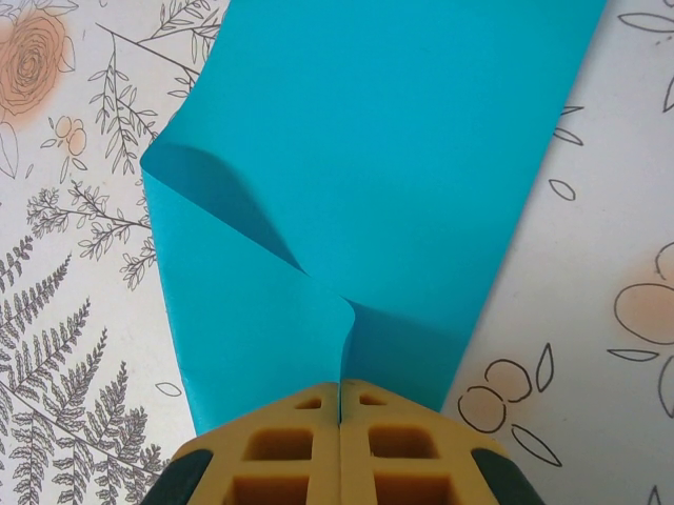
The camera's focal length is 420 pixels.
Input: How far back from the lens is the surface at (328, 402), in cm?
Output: 8.0
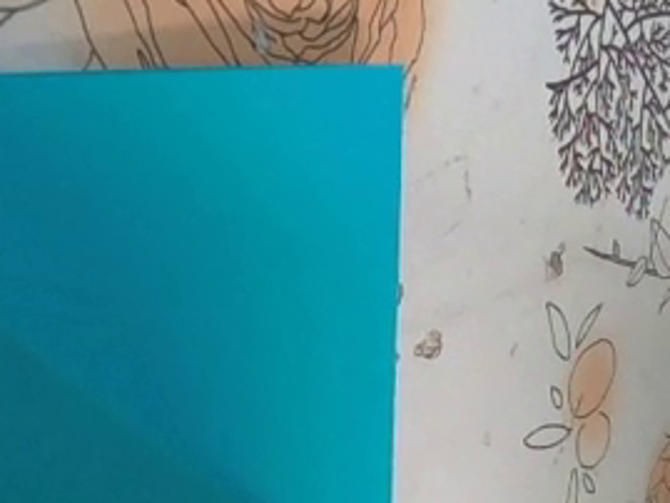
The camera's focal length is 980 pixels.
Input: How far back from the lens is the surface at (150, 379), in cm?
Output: 8.2
